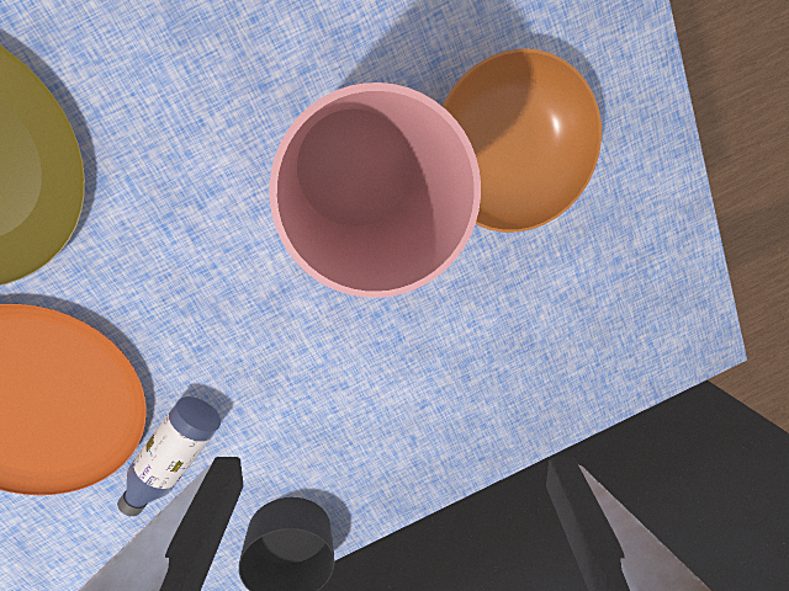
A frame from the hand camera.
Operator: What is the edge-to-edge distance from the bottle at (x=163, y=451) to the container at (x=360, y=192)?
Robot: 25.6 cm
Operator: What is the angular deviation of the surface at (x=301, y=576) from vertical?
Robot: 4°
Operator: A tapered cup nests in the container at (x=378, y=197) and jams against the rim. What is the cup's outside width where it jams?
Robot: 12.8 cm
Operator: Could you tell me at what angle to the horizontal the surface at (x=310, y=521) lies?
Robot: 87°
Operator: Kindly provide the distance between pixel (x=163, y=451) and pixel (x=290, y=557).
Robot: 25.4 cm
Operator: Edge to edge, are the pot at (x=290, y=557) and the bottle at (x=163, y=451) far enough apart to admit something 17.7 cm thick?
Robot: no
